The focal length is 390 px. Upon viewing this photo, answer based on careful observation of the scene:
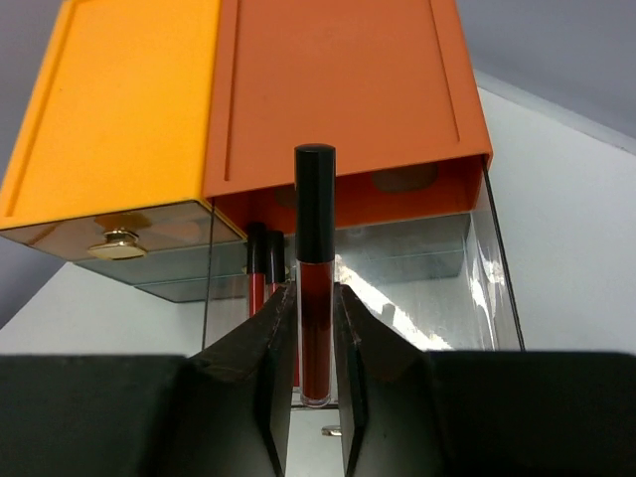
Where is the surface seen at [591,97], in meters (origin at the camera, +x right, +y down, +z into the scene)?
(0.315, -0.158, 0.439)

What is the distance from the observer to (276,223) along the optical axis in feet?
0.937

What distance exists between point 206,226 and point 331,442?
24.9cm

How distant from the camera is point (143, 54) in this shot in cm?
29.7

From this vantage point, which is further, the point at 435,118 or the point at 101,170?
the point at 101,170

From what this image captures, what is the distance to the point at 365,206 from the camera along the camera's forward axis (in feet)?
0.908

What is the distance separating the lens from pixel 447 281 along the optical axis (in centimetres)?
40.5

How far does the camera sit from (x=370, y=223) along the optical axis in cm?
27.3

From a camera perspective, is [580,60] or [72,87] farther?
[580,60]

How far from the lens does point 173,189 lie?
0.237m

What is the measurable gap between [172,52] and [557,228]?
1.291ft

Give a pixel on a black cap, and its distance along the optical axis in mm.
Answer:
(314, 249), 129 mm

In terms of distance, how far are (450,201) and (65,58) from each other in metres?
0.327

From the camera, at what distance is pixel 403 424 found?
0.040 m

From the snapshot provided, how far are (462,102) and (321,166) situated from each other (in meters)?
0.130

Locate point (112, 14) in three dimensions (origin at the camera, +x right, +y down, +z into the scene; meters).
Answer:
(-0.171, -0.189, 0.327)

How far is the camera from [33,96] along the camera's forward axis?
1.009 ft

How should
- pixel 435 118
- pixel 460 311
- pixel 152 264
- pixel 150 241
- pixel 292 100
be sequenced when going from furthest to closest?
pixel 460 311, pixel 152 264, pixel 150 241, pixel 292 100, pixel 435 118
